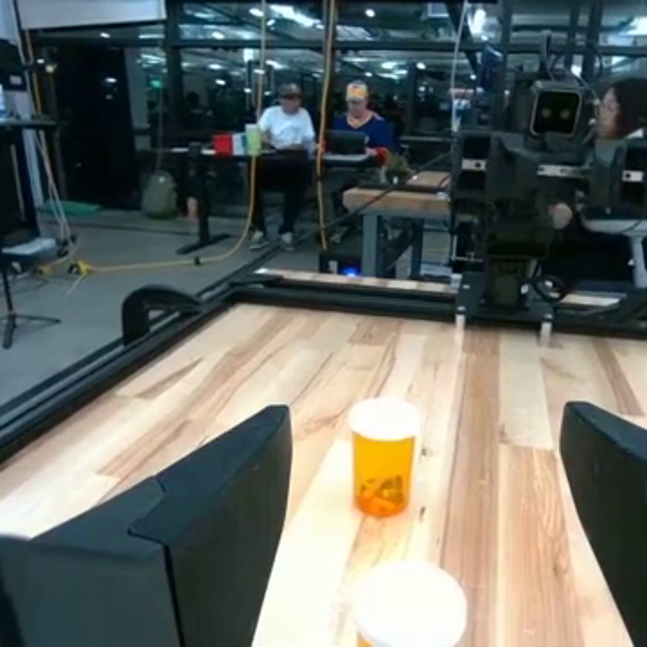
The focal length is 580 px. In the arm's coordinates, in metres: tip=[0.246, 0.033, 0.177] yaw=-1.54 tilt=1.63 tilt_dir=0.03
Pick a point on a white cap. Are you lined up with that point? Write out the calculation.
White cap: at (408, 602)
Spot straight below the gripper: below the picture
Offset right in the picture ~ 0.008 m
Offset up in the picture ~ 0.089 m
Picture right, in the arm's axes = (cos(yaw), sin(yaw)) = (cos(-1.54), sin(-1.54)) = (0.031, -1.000)
Picture up, in the arm's axes = (-sin(yaw), cos(yaw)) = (1.000, 0.031)
Move = offset right * picture right + offset up * picture up = 0.008 * (0.031, -1.000) + 0.089 * (1.000, 0.031) = (0.089, -0.005) m
Target = tip + move = (0.246, 0.033) + (0.089, -0.005) = (0.335, 0.028) m
Distance to move = sqrt(0.089**2 + (-0.005)**2) = 0.089 m
Lined up (within 0.02 m)? 0.089 >= 0.02, so no
